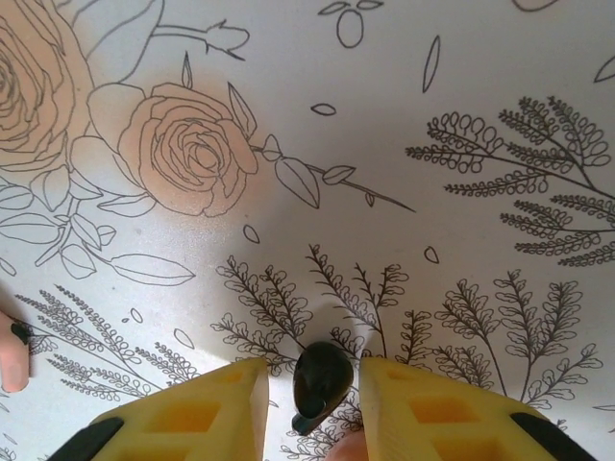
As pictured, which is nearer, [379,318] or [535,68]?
[535,68]

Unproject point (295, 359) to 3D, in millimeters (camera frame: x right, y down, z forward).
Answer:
(-4, 32, 94)

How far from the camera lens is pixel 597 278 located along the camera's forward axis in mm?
74

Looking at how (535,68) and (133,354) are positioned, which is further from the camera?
(133,354)

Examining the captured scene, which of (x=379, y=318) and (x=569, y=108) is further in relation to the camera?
(x=379, y=318)

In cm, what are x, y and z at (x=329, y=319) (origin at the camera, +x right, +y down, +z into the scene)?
(0.4, 2.1, 8.7)

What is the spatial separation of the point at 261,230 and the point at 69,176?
0.04m

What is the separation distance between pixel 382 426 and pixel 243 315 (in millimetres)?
40

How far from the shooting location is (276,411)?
0.338ft

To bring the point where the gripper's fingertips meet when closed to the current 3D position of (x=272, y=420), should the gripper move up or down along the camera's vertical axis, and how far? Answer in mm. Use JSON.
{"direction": "down", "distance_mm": 18}

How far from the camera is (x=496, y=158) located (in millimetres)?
67

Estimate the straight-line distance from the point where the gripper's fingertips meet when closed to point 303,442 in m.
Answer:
0.03

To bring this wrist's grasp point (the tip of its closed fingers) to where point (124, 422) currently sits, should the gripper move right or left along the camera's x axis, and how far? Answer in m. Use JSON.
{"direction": "left", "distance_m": 0.032}

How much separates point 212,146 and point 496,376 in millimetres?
82

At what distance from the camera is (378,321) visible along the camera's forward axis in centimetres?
8.5

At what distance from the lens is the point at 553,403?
0.09m

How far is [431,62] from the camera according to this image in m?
0.06

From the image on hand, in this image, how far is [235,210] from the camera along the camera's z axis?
7.8 centimetres

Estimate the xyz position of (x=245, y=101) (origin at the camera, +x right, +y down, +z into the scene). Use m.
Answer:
(-0.012, -0.024, 0.068)

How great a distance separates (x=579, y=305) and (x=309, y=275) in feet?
0.19

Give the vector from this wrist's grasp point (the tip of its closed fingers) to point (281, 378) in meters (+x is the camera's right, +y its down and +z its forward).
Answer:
(-0.009, 0.003, 0.004)

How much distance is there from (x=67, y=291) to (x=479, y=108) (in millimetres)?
102

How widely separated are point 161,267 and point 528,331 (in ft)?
0.27

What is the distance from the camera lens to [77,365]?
10.6cm

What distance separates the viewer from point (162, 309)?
9.3 centimetres
